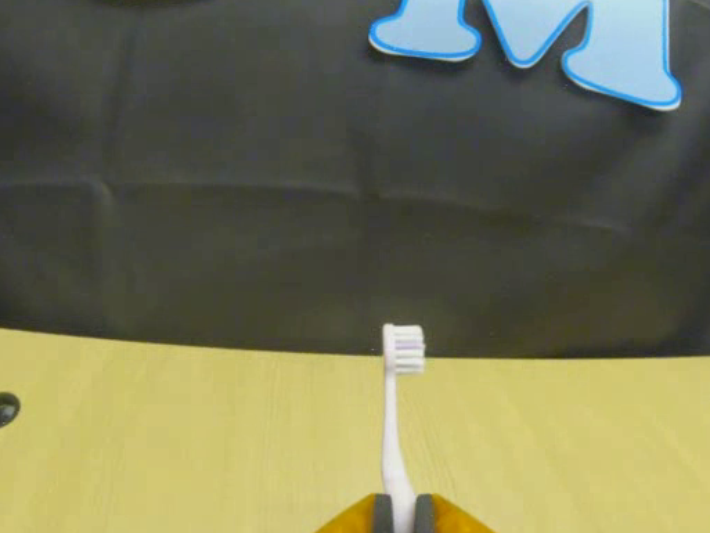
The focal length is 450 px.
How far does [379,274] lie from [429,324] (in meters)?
0.10

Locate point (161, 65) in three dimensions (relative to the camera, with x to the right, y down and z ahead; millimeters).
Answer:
(-231, -275, 441)

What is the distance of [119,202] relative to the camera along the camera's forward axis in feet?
1.61

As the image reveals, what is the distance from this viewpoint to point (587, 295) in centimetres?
53.9

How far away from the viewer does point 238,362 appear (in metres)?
0.51

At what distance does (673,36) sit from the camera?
39.7cm

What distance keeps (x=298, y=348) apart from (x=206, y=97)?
0.37m

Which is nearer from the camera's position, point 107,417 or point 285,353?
point 107,417

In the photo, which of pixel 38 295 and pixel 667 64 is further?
pixel 38 295

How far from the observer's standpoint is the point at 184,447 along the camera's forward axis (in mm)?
353

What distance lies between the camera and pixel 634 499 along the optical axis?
302 millimetres

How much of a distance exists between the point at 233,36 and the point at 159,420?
47.7 centimetres

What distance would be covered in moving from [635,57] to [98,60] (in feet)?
2.16

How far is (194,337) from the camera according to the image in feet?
1.82

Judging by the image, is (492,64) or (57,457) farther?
(492,64)

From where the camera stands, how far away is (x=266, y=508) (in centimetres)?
29.6

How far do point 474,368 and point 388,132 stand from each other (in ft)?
1.12

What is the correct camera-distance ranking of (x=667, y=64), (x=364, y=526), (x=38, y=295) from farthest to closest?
1. (x=38, y=295)
2. (x=667, y=64)
3. (x=364, y=526)

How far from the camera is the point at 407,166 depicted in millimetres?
490

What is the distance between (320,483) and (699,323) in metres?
0.65

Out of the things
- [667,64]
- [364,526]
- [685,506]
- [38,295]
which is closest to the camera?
[364,526]

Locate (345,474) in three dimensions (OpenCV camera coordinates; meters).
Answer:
(-0.011, 0.202, 0.344)

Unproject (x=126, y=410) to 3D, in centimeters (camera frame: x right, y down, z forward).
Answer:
(-24.1, 16.1, 39.3)
